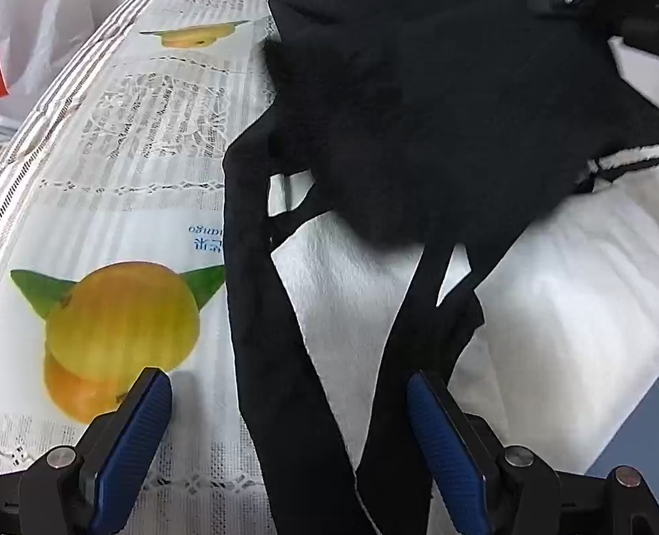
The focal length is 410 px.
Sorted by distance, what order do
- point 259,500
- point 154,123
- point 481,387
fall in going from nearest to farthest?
point 259,500 < point 481,387 < point 154,123

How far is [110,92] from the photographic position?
0.191 metres

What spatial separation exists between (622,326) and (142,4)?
1.358 ft

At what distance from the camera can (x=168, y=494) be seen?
0.300ft

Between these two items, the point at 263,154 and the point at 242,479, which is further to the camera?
the point at 263,154

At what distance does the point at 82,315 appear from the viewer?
116mm

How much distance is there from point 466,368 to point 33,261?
158 mm

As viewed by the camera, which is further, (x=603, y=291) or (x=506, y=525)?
(x=603, y=291)

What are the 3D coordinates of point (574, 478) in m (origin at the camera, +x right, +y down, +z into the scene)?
(0.055, 0.046, 0.069)

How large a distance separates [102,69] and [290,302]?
209mm

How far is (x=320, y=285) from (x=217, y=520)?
0.075 metres

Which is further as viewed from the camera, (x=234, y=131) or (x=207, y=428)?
(x=234, y=131)

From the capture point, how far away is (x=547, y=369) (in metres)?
0.129

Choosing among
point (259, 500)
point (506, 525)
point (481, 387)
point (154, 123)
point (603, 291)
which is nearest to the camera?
point (506, 525)

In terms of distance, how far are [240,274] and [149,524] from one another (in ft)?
0.251

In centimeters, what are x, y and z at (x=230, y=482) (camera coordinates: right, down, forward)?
(-2.6, 5.9, 9.8)

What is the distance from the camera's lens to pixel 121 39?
23.4 centimetres

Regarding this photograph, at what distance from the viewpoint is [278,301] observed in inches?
4.47

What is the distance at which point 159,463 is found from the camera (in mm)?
96

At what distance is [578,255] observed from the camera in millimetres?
157

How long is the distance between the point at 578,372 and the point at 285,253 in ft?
0.379

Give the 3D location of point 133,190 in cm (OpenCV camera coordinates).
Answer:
(-8.0, -3.2, 15.1)

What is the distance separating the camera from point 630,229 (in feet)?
0.581
